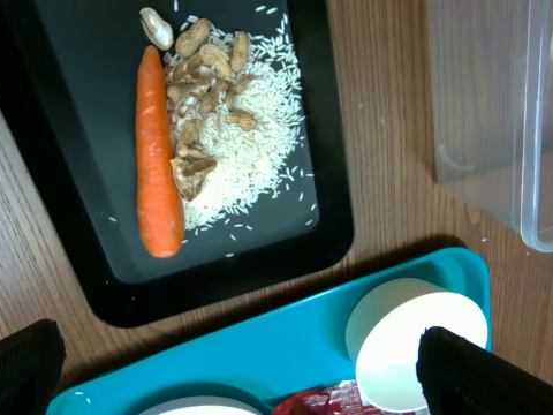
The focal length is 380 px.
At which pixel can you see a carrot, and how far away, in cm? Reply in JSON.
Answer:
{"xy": [158, 156], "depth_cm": 23.0}

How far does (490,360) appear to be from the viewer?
0.077m

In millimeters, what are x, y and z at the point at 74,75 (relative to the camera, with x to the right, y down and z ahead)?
(-126, -82, 221)

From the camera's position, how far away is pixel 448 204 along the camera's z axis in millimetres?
340

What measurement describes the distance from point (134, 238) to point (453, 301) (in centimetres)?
25.5

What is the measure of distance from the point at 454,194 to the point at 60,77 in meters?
0.297

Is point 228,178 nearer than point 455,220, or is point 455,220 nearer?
point 228,178

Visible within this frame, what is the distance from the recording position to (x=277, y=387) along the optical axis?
356mm

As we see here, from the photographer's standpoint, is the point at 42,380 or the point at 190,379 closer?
the point at 42,380

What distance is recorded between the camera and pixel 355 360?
0.311m

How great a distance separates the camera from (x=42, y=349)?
81 millimetres

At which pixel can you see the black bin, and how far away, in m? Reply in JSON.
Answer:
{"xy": [91, 231], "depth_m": 0.253}

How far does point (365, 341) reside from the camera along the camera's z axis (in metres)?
0.300

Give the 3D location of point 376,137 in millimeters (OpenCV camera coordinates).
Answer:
(76, -54, 298)

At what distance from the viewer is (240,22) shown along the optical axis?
0.785ft

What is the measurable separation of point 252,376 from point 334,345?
3.22 inches

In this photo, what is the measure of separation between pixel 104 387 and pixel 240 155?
230 mm

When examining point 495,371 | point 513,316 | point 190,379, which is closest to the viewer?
point 495,371

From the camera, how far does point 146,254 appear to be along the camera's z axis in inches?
10.76
